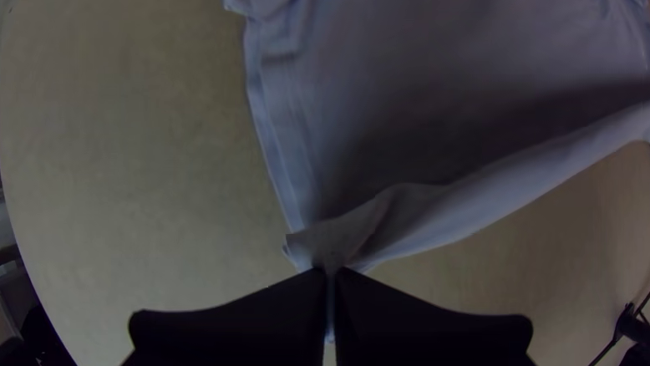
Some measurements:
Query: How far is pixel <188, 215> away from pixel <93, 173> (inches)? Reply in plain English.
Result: Pixel <188, 215> and pixel <93, 173> are 3.6 in apart.
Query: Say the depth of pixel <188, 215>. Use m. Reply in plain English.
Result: Seen from the camera, pixel <188, 215> lies at a depth of 0.167 m.
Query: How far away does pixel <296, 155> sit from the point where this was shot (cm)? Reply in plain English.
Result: Pixel <296, 155> has a depth from the camera of 16.4 cm.
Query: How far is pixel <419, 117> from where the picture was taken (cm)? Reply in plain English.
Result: Along the camera's viewing axis, pixel <419, 117> is 16.6 cm out.
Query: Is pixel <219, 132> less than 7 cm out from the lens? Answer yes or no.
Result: no
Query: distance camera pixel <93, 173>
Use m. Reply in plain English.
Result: Pixel <93, 173> is at a depth of 0.164 m.
